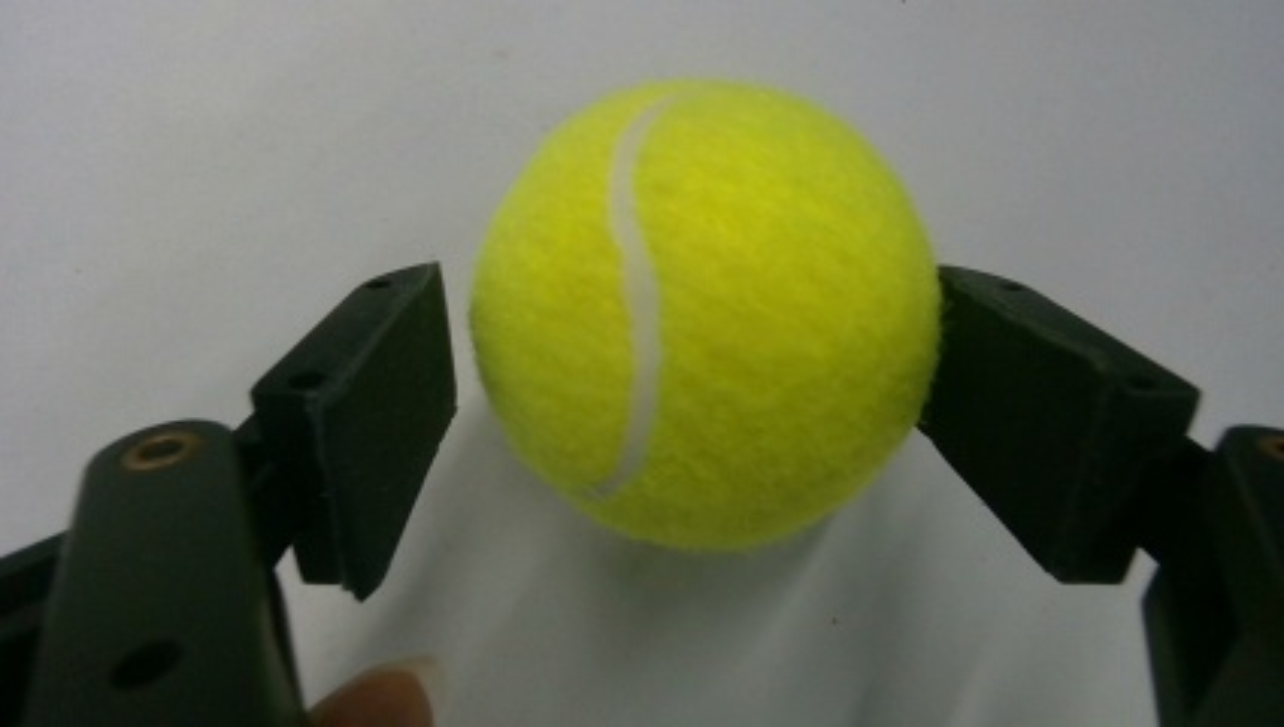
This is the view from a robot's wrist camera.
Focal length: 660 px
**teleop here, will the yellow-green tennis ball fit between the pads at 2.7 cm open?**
No.

